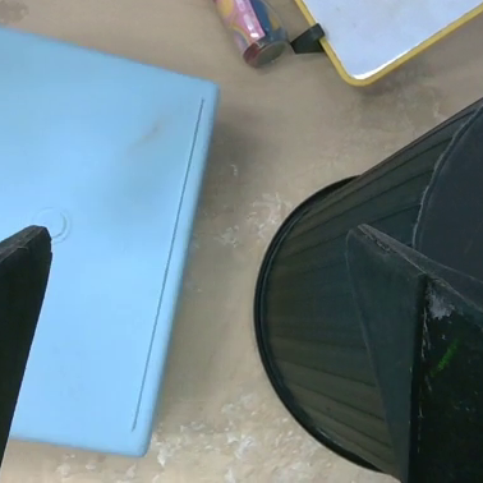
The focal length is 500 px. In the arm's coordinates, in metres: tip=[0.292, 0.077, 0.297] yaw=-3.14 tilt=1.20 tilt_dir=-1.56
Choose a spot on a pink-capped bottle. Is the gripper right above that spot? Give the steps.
Pink-capped bottle: at (257, 28)
Where the gripper would land: (208, 303)
Gap right in the image ≈ 0.045 m
Gap up in the image ≈ 0.229 m
Image right, in the arm's axes = (cos(yaw), sin(yaw)) = (cos(-3.14), sin(-3.14)) = (-1.000, -0.002)
Image up, in the arm's axes = (-sin(yaw), cos(yaw)) = (0.002, -1.000)
Move = gap right · image right + gap up · image up = 0.045 · (-1.000, -0.002) + 0.229 · (0.002, -1.000) = (-0.045, -0.229) m
Goal = tip + move = (0.292, 0.077) + (-0.045, -0.229) = (0.247, -0.152) m
Length of the move = √((-0.045)² + (-0.229)²) = 0.233 m
Lined up (within 0.02 m)? 0.233 ≥ 0.02, so no
